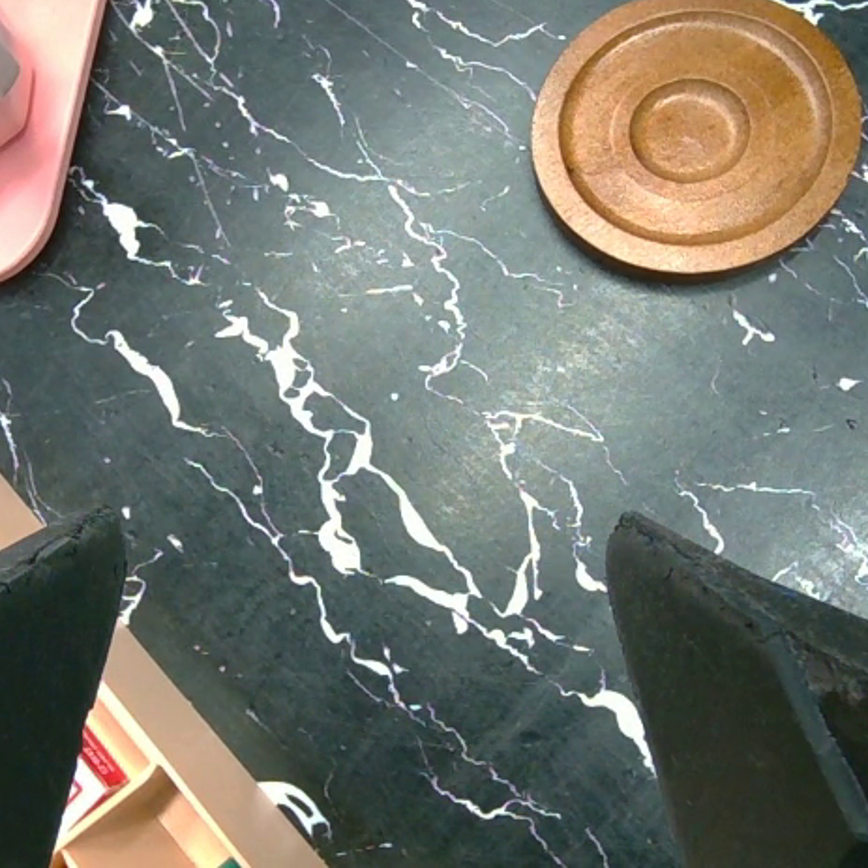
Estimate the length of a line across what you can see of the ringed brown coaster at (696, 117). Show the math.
Physical span ≈ 10.8 cm
Edges: (533, 131), (859, 131)
Span in the image = 859 - 533 = 326 px
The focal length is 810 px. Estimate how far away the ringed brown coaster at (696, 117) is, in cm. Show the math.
Distance from the camera = focal length * physical span / span in the image = 810 * 10.8 / 326 = 26.8 cm
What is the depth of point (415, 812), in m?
0.267
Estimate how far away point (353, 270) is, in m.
0.309
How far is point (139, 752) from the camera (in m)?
0.266
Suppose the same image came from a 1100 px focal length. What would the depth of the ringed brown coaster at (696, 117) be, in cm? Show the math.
Distance from the camera = focal length * physical span / span in the image = 1100 * 10.8 / 326 = 36.4 cm
